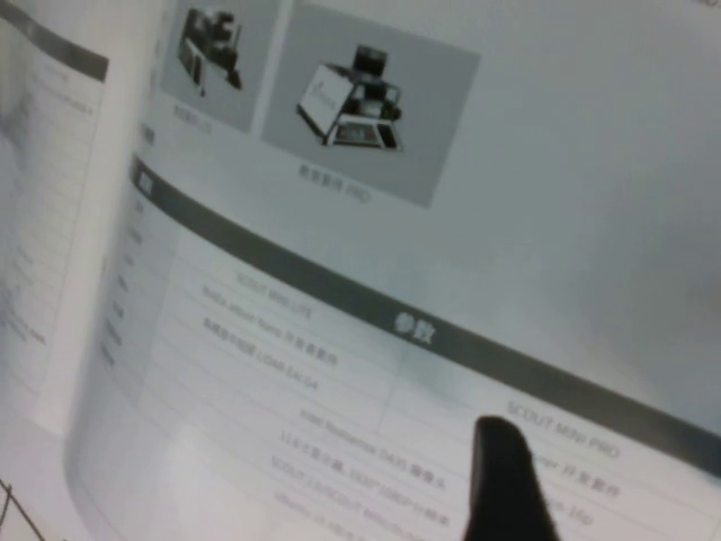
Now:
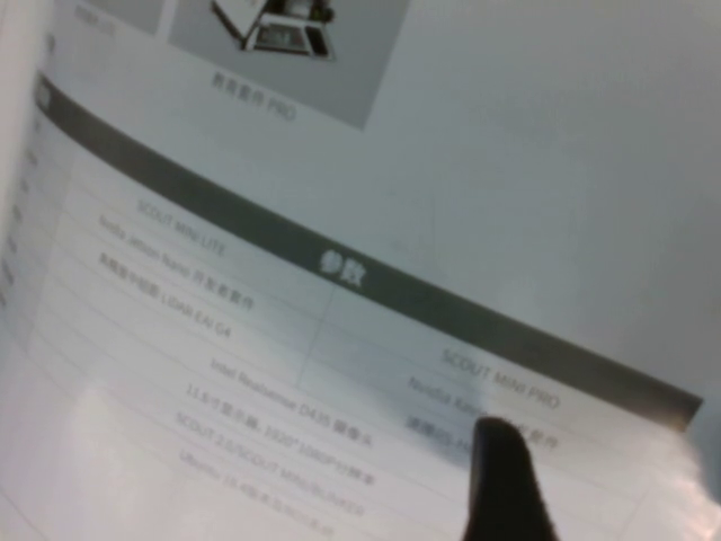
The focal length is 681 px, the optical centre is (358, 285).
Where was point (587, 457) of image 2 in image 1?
[643, 496]
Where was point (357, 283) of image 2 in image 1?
[428, 341]
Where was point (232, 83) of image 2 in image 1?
[316, 173]
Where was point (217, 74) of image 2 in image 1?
[303, 166]
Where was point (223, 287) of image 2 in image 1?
[311, 346]
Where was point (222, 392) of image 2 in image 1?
[311, 439]
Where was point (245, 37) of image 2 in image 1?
[326, 134]
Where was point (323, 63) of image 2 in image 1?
[393, 154]
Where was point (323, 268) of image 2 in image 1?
[398, 328]
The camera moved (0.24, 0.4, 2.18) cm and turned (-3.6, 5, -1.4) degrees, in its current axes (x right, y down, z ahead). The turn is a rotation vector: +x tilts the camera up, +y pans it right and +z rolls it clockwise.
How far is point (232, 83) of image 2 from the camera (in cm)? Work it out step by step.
Same point in image 1: (316, 173)
Lens distortion: small
With the camera's turn undone = (316, 173) rotated by (3.6, -5, 1.4) degrees = (258, 126)
Shift in y = 126 - 83 = 43 px
Pixels from centre = 126 - 285 = -159 px
Depth = (focal length * move down - pixels from centre * move ahead) / shift = (681 * 0.4 - (-159) * 2.18) / 43 = (272.4 - (-346.62)) / 43 = 619.02 / 43 = 14.4 cm
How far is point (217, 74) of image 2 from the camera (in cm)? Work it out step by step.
Same point in image 1: (303, 166)
Lens distortion: small
With the camera's turn undone = (303, 166) rotated by (3.6, -5, 1.4) degrees = (245, 118)
Shift in y = 118 - 74 = 44 px
Pixels from centre = 118 - 285 = -167 px
Depth = (focal length * move down - pixels from centre * move ahead) / shift = (681 * 0.4 - (-167) * 2.18) / 44 = (272.4 - (-364.06)) / 44 = 636.46 / 44 = 14.5 cm
